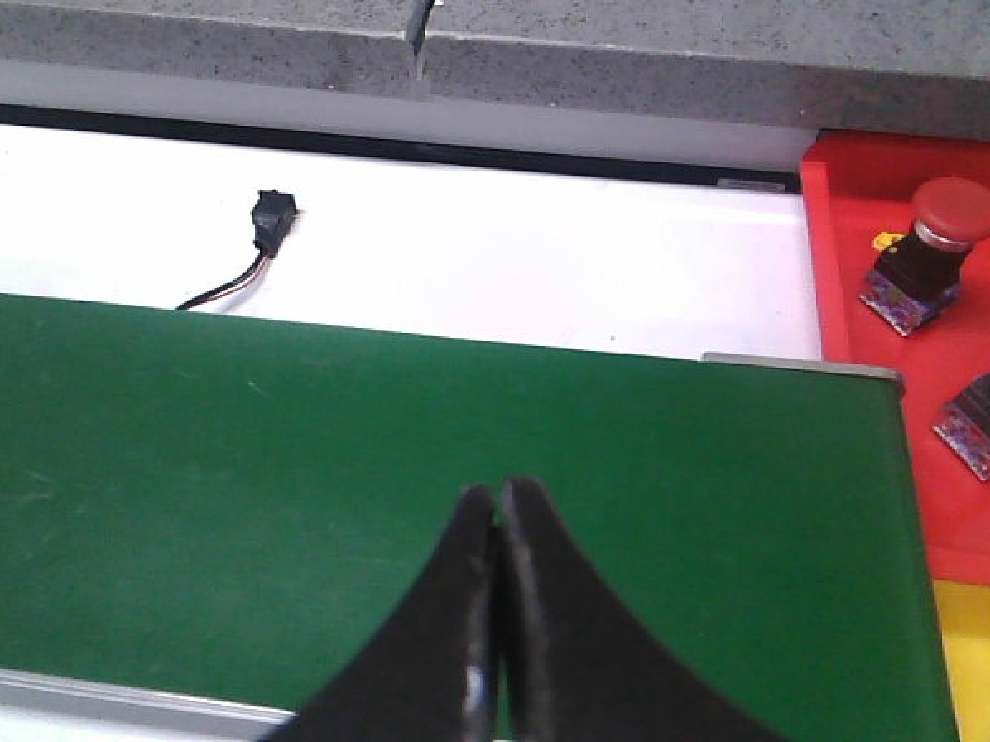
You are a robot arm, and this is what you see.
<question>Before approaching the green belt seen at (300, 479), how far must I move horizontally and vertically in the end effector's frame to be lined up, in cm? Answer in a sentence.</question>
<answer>The in-plane displacement from the gripper axis to the green belt seen at (300, 479) amounts to 7.6 cm to the left and 8.9 cm down.</answer>
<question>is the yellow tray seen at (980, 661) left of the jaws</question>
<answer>No.</answer>
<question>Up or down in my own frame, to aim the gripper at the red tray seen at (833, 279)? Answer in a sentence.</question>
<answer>For pointing at the red tray seen at (833, 279), the required vertical shift in the tool frame is down.</answer>
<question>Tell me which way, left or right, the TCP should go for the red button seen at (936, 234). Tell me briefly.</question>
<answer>Right, as far as I can tell.</answer>
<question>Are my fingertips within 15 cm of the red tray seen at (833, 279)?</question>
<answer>No.</answer>
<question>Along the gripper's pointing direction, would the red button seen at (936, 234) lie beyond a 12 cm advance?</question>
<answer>Yes.</answer>
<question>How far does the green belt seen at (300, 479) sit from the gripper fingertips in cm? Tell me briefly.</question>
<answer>Estimated at 20.2 cm.</answer>
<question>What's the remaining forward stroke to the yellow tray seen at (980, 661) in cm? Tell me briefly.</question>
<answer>Approximately 16.1 cm.</answer>
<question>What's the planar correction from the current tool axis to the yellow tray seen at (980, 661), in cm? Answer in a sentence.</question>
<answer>Move 18.9 cm to the right and 16.7 cm down.</answer>
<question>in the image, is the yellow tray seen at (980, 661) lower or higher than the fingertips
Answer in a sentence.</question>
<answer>The yellow tray seen at (980, 661) is lower in the image.</answer>
